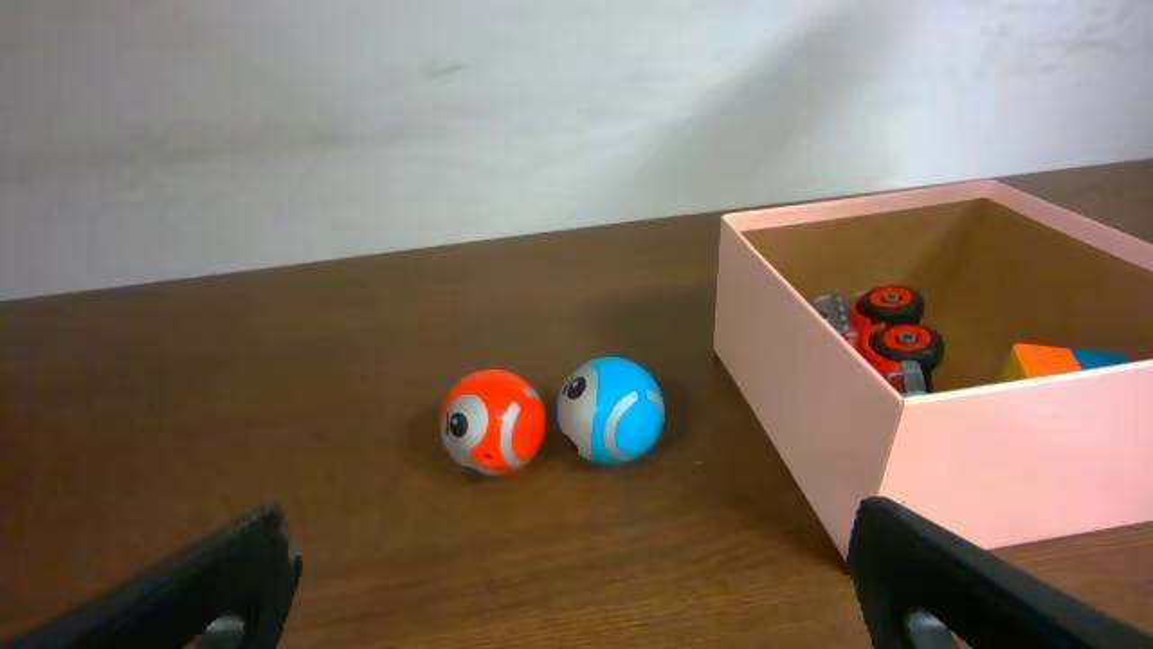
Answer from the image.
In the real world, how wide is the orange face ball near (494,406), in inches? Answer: Somewhere near 2.1 in.
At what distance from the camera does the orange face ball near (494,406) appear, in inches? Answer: It's roughly 12.0 in from the lens.
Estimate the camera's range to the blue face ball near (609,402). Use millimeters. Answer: The depth is 301 mm.
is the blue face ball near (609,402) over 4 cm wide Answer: Yes
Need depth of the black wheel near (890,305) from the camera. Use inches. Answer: That's 13.0 in.
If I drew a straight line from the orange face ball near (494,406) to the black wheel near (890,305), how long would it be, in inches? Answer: About 9.0 in.
